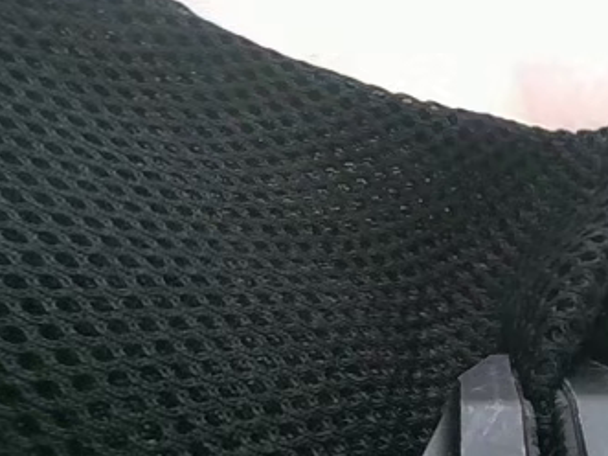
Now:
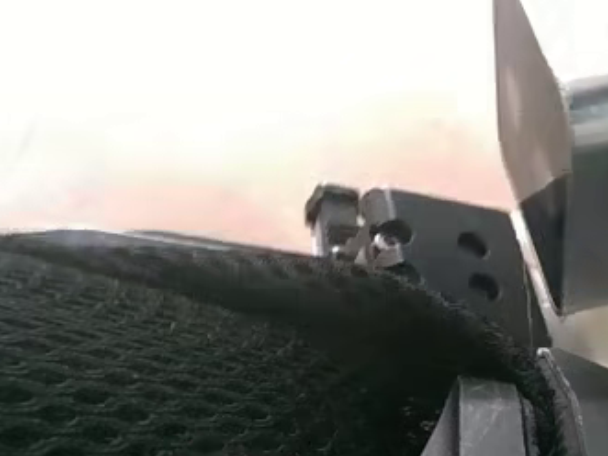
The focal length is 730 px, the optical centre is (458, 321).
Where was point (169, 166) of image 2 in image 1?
[450, 104]
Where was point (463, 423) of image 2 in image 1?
on the gripper
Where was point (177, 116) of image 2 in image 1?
[457, 46]
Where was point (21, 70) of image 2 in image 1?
out of view
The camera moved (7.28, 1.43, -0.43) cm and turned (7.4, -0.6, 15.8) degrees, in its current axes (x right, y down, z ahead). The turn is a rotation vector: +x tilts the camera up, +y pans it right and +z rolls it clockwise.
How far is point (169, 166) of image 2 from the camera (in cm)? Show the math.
In image 1: (450, 104)
Lens distortion: small
Without the rotation = (450, 104) rotated by (-7.4, 0.6, -15.8) degrees = (413, 211)
Disparity in x = 413 - 169 = 244 px
Pixels from centre = 413 - 458 = -45 px
Depth = (focal length * move right - pixels from centre * move ahead) / disparity = (730 * 7.28 - (-45) * (-0.43)) / 244 = (5314.4 - 19.35) / 244 = 5295.05 / 244 = 21.7 cm
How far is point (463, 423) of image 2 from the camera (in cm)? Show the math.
In image 1: it moves with the camera, so can't triangulate
Depth by eye ≈ 7.2 cm
